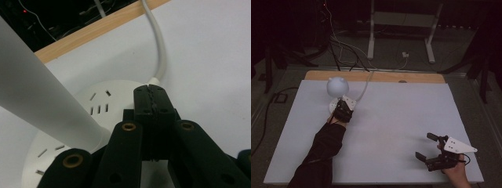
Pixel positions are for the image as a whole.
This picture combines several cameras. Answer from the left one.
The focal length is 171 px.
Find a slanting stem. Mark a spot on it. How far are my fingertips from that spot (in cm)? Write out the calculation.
Where the fingertips would meet: pixel (146, 105), depth ≈ 11.4 cm
Slanting stem: pixel (24, 87), depth ≈ 6.0 cm
Ahead = object depth − fingertip depth = 6.0 − 11.4 = -5.4 cm
Right of the fingertips ≈ -4.8 cm
Down from the fingertips ≈ -1.0 cm
Total distance = √(ahead² + right² + down²) = √((-5.4)² + (-4.8)² + (-1.0)²) = 7.3 cm
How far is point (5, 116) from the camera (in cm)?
21.1
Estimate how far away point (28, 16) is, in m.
1.429
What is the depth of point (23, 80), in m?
0.059
